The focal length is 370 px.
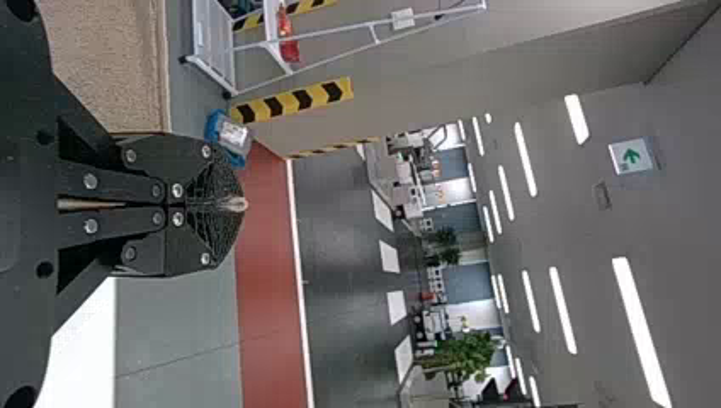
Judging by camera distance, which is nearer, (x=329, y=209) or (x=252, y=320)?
(x=252, y=320)

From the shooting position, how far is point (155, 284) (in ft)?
4.936

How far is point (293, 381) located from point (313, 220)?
147.8 centimetres

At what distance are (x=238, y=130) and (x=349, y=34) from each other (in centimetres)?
86.7

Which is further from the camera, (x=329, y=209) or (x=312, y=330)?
(x=329, y=209)

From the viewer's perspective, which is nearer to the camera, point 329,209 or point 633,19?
point 633,19

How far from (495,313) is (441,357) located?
6156 mm

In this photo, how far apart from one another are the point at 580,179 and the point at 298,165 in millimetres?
2992

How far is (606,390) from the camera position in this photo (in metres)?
4.348

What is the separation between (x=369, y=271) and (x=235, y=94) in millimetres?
3622

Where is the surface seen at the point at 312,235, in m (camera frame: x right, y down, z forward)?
(-0.498, 0.305, 3.410)

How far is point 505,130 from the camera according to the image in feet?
24.213

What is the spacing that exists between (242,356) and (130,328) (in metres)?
0.793

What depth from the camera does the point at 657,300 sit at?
2863mm

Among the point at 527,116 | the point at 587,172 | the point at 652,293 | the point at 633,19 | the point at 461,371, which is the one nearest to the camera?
the point at 633,19

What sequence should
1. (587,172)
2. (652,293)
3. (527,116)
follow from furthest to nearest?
(527,116)
(587,172)
(652,293)

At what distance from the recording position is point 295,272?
113.46 inches

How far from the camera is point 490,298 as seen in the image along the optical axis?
13302mm

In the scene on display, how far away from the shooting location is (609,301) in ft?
12.404

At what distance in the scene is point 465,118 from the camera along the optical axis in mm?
2679

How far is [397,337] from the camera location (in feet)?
20.970

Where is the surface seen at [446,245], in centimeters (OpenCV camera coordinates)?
(299.7, 161.5, 1379.6)

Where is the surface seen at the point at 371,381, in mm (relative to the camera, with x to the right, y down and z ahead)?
(66, 2152, 4412)
